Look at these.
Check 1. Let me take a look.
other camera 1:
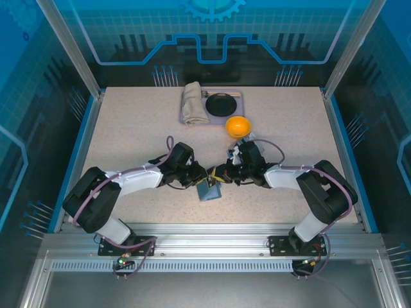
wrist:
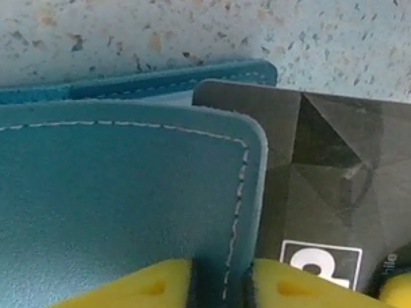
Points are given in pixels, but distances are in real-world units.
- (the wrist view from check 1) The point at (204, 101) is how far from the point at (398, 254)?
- 0.046m
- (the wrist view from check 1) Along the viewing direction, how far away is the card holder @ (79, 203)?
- 0.093m
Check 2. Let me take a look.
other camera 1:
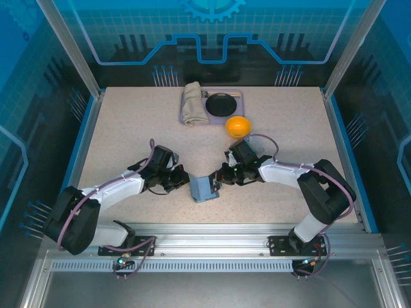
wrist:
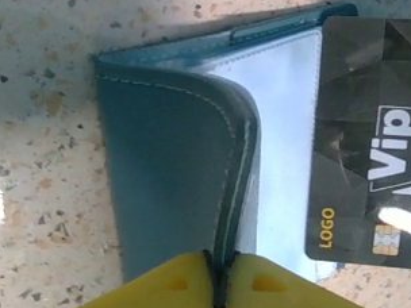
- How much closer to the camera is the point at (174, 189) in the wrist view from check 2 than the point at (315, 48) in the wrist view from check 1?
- 0.042m
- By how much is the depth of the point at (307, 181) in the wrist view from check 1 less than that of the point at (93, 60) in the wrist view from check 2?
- 0.025m
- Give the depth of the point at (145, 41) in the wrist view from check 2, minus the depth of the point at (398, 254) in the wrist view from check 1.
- 0.029m
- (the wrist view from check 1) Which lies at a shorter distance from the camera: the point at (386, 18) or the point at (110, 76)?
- The point at (110, 76)
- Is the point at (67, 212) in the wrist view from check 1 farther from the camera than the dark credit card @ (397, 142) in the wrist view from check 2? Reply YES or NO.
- NO
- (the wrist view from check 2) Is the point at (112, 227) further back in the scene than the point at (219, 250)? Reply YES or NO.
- YES
